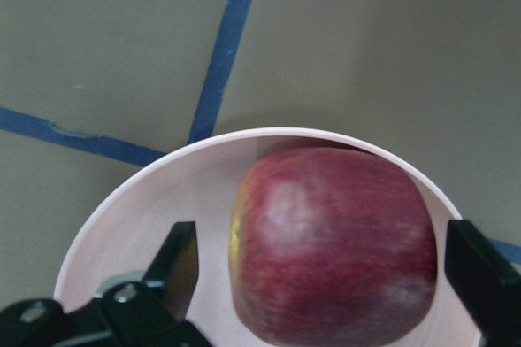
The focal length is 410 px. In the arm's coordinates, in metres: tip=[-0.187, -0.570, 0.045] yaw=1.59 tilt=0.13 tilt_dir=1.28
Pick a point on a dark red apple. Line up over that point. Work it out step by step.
Dark red apple: at (333, 245)
Going straight down, the gripper lands at: (320, 233)
Offset right in the picture ~ -0.001 m
Offset up in the picture ~ 0.009 m (as if seen from straight overhead; perspective puts the point's pixel below the landing spot)
Picture right, in the arm's axes = (cos(yaw), sin(yaw)) = (cos(1.59), sin(1.59)) = (-0.019, 1.000)
Picture up, in the arm's axes = (-sin(yaw), cos(yaw)) = (-1.000, -0.019)
Move = offset right * picture right + offset up * picture up = -0.001 * (-0.019, 1.000) + 0.009 * (-1.000, -0.019) = (-0.009, -0.001) m
Goal = tip + move = (-0.187, -0.570) + (-0.009, -0.001) = (-0.196, -0.571) m
Length of the move = sqrt((-0.009)**2 + (-0.001)**2) = 0.009 m
Already lined up (within 0.02 m)? 0.009 < 0.02, so yes
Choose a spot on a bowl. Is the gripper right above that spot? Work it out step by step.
Bowl: at (191, 183)
Going straight down, the gripper lands at: (320, 233)
Offset right in the picture ~ -0.053 m
Offset up in the picture ~ 0.011 m
Picture right, in the arm's axes = (cos(yaw), sin(yaw)) = (cos(1.59), sin(1.59)) = (-0.019, 1.000)
Picture up, in the arm's axes = (-sin(yaw), cos(yaw)) = (-1.000, -0.019)
Move = offset right * picture right + offset up * picture up = -0.053 * (-0.019, 1.000) + 0.011 * (-1.000, -0.019) = (-0.010, -0.053) m
Goal = tip + move = (-0.187, -0.570) + (-0.010, -0.053) = (-0.197, -0.623) m
Length of the move = sqrt((-0.010)**2 + (-0.053)**2) = 0.054 m
Lined up (within 0.02 m)? 0.054 >= 0.02, so no
